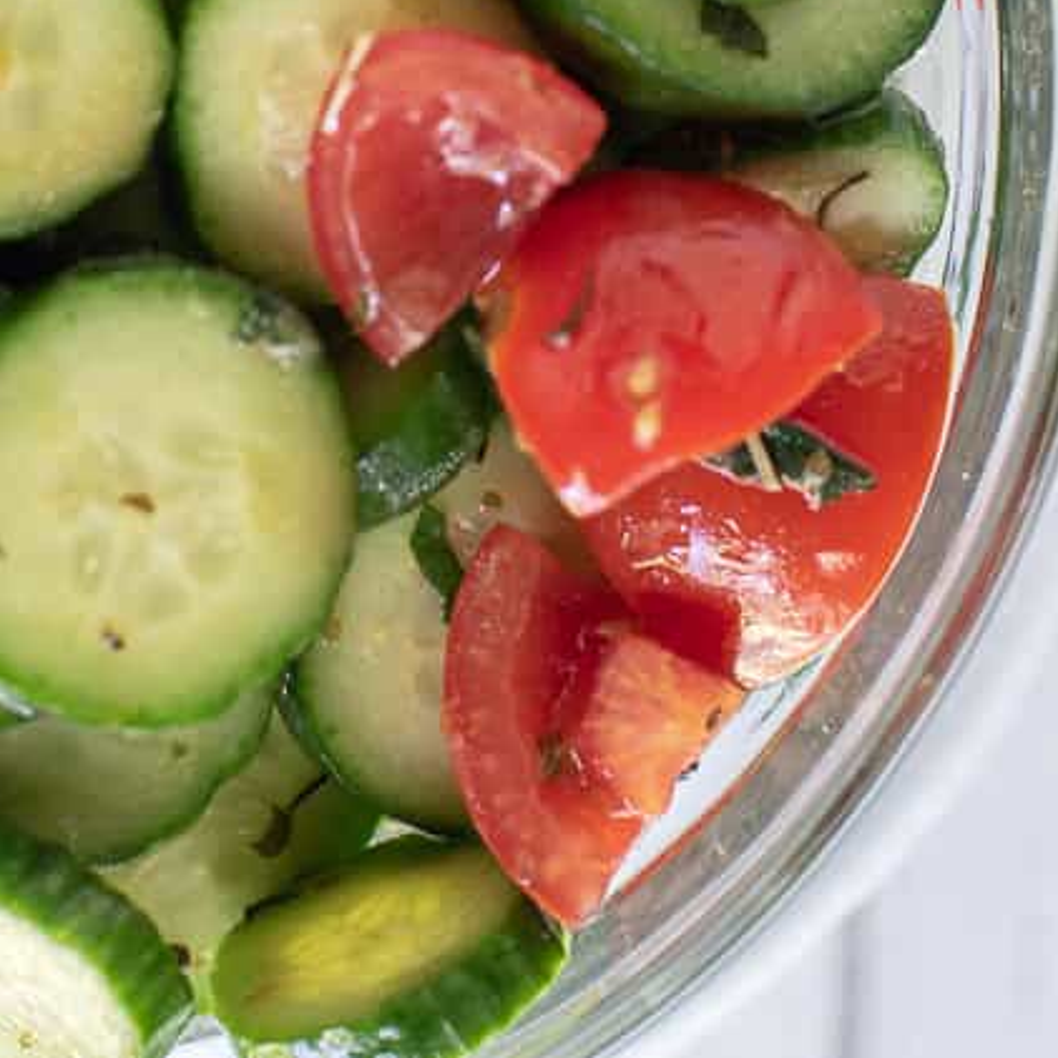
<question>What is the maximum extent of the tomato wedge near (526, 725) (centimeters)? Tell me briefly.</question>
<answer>I'd put the tomato wedge near (526, 725) at 3.2 cm.</answer>
